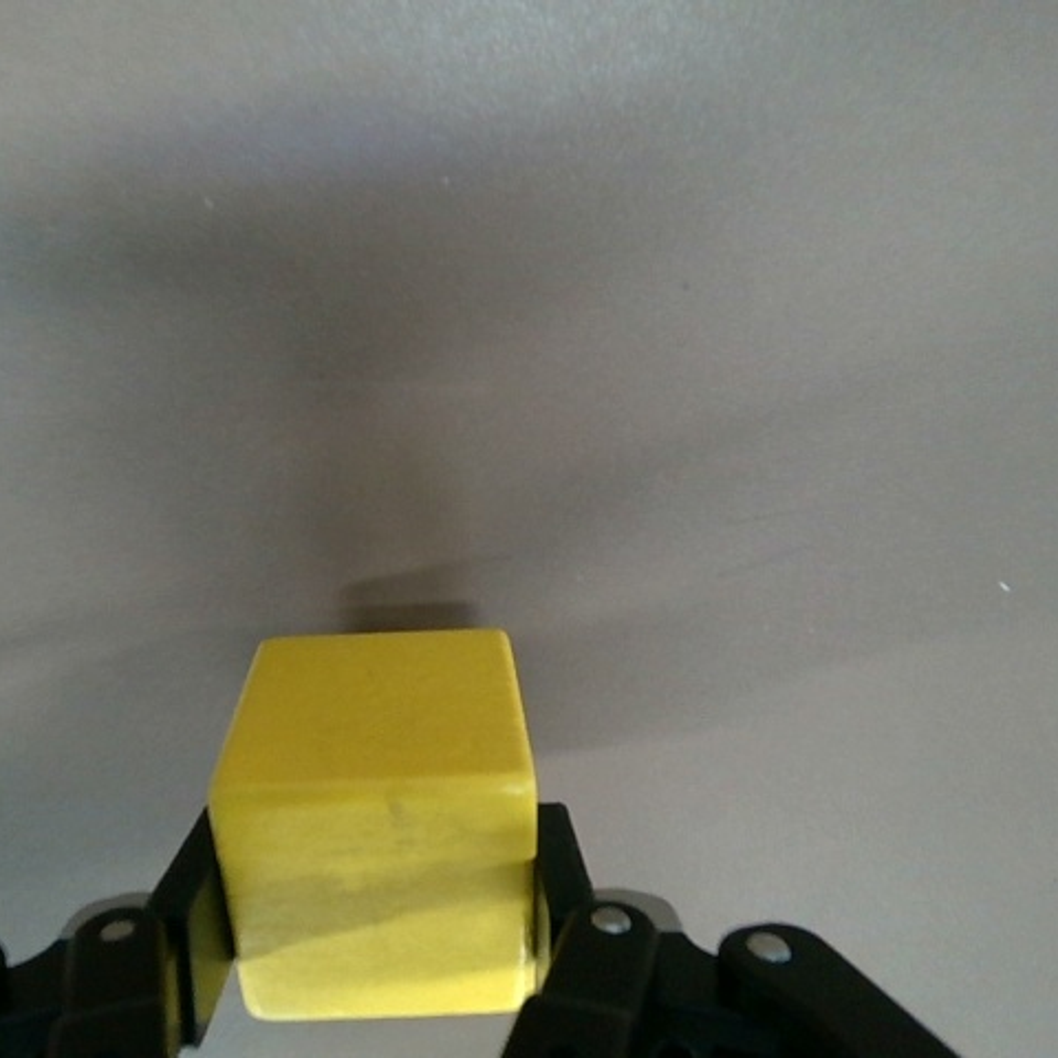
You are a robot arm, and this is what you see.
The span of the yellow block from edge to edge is 4.7 cm.
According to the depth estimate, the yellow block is 12.2 cm from the camera.
